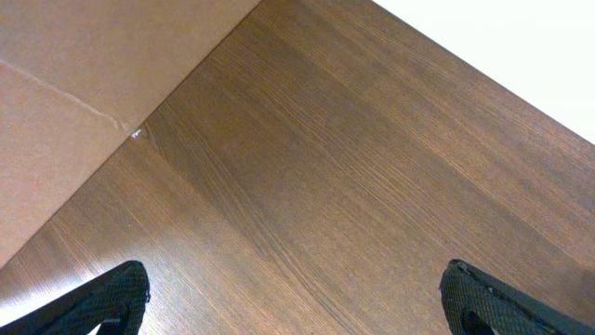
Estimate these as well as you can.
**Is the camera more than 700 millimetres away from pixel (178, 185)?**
no

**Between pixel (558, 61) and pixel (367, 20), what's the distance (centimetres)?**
~27.2 centimetres

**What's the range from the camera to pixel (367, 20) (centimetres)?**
~50.4 centimetres

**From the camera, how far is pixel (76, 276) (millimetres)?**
~467 millimetres

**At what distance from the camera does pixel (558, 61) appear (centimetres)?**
~36.3 centimetres

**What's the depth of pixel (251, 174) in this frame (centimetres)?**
~46.9 centimetres

